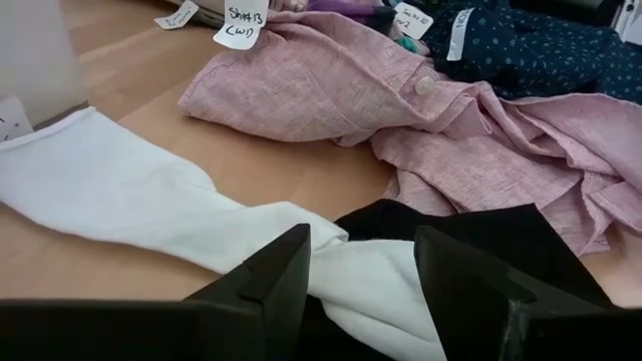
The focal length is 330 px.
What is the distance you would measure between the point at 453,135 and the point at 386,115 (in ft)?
0.23

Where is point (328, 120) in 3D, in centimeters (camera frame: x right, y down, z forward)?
(0.3, -4.2, 21.4)

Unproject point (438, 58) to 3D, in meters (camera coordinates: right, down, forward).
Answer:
(0.112, -0.122, 0.313)

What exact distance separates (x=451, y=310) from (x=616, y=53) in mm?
423

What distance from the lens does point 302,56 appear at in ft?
0.74

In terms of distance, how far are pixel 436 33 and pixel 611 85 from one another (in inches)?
7.28

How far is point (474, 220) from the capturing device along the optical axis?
18.4 cm

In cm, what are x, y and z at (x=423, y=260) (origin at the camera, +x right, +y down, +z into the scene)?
(3.0, 2.3, 9.6)

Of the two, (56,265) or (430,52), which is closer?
(56,265)

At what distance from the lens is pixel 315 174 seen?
0.23 meters

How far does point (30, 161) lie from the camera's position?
7.01 inches

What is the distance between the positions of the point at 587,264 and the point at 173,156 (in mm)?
286

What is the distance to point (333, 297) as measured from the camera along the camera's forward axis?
13.5 cm

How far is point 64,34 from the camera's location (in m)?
0.20

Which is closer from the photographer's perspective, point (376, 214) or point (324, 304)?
point (324, 304)

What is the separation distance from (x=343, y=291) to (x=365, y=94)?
0.12 m

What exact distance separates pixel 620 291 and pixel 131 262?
291 millimetres

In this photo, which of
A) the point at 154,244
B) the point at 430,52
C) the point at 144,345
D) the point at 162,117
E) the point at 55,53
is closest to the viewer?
the point at 144,345

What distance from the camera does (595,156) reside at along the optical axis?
0.24 m

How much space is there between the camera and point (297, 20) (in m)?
0.24

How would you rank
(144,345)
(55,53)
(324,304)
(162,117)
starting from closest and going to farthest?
(144,345), (324,304), (55,53), (162,117)

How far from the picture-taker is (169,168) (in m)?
0.21

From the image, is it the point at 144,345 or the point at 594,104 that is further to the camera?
the point at 594,104
